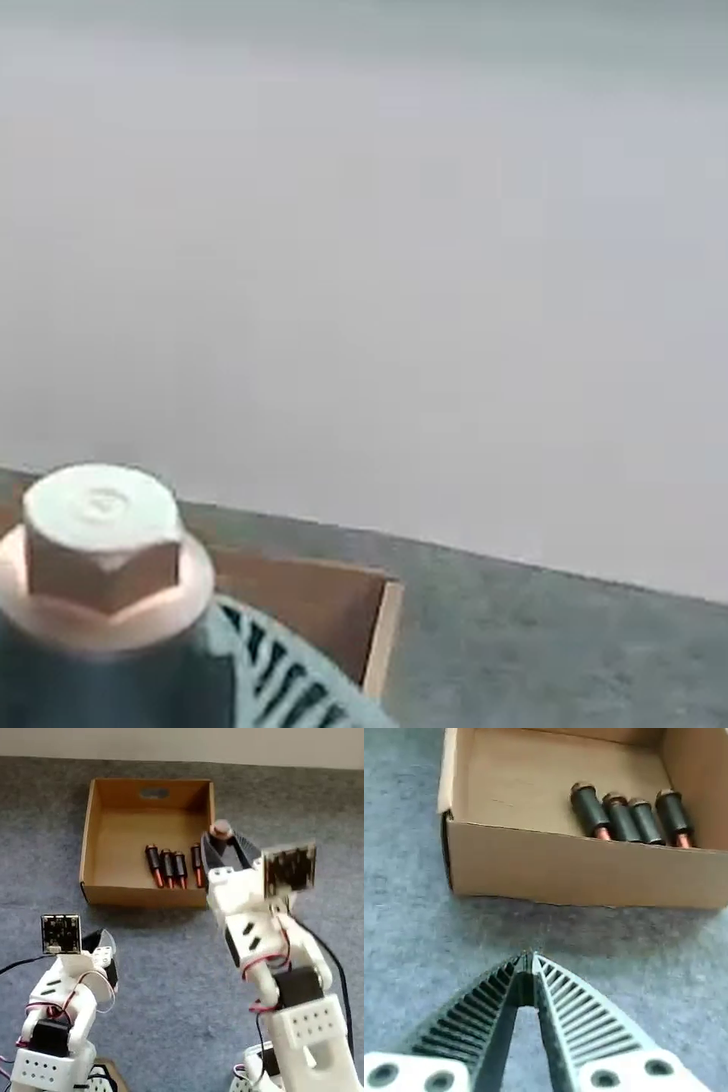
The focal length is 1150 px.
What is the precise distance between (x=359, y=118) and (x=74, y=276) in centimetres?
13.8

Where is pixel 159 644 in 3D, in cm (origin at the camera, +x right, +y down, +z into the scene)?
(-1.9, 2.6, 10.6)

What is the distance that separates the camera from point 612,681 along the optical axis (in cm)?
42.8

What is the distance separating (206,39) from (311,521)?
208mm

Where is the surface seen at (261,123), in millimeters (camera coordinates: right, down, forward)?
(-36, -85, 408)

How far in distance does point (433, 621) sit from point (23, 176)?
0.769ft

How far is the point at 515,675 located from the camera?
0.427 metres

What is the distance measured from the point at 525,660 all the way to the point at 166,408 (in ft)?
0.569

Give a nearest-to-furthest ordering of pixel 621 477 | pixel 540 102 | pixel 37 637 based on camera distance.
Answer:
pixel 37 637
pixel 540 102
pixel 621 477

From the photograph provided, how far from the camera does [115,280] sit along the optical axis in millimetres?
456

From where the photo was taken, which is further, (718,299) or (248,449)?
(248,449)

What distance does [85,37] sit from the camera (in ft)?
1.328

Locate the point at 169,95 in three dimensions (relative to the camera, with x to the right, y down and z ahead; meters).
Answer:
(-0.069, -0.096, 0.410)

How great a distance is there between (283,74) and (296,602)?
177 mm

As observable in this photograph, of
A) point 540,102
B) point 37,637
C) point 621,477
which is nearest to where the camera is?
point 37,637

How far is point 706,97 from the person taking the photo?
370 mm

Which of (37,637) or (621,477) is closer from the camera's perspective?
(37,637)

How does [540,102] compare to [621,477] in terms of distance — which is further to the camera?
[621,477]

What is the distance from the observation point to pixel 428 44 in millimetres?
379

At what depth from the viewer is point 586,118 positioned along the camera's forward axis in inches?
15.04

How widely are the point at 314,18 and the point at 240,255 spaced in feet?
0.315

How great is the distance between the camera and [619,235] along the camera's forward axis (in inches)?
15.76

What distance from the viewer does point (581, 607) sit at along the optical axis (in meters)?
0.462
